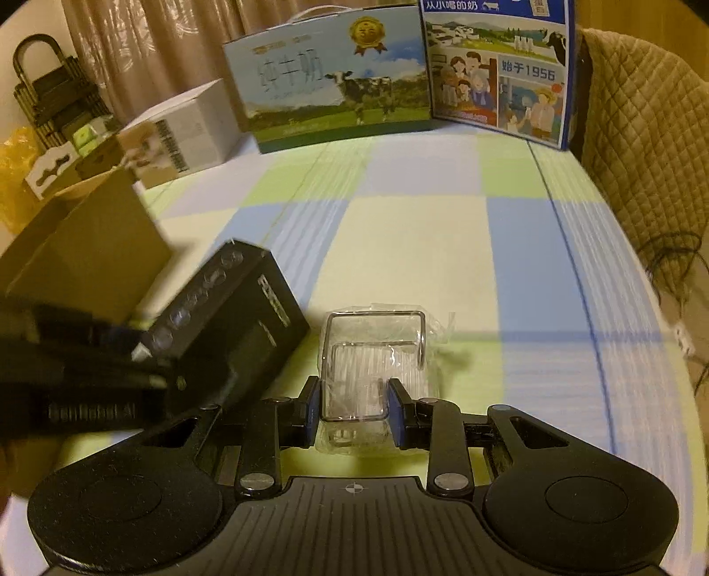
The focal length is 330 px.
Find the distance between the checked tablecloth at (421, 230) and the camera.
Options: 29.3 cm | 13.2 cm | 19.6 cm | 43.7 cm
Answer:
29.3 cm
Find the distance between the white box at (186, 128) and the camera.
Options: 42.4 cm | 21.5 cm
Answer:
42.4 cm
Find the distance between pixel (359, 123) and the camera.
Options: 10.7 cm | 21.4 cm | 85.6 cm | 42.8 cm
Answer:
42.8 cm
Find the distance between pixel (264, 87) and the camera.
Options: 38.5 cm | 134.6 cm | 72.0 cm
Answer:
38.5 cm
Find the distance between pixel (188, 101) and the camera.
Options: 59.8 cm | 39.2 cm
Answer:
39.2 cm
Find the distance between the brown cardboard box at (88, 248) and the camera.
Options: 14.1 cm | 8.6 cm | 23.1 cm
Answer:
23.1 cm
